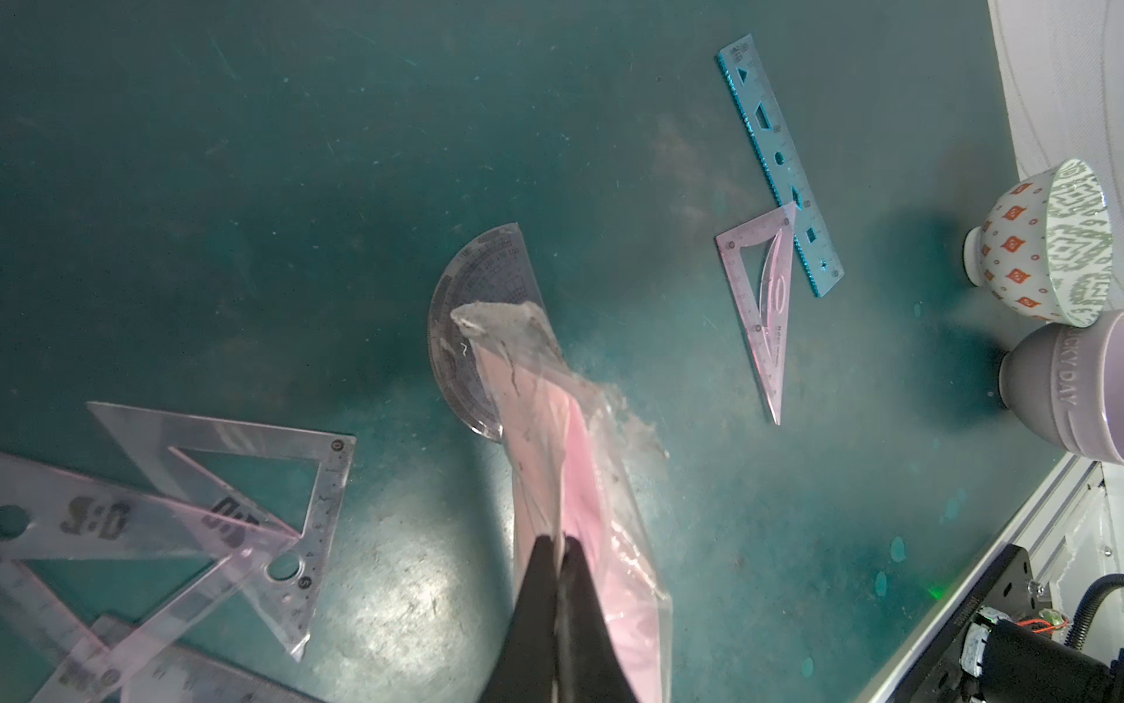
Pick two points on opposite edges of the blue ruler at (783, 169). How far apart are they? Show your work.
Real span ≈ 15.7 cm
Endpoints: (732, 44), (831, 288)
Apparent span = √((831 − 732)² + (288 − 44)²) = 263 px
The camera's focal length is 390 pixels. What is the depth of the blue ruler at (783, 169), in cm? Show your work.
Distance from the camera = focal length × real span ÷ apparent span = 390 × 15.7 ÷ 263 = 23.3 cm
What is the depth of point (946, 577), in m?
0.317
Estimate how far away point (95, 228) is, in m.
0.126
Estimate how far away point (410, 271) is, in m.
0.163
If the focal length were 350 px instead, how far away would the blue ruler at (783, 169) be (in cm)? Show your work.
Distance from the camera = focal length × real span ÷ apparent span = 350 × 15.7 ÷ 263 = 20.9 cm
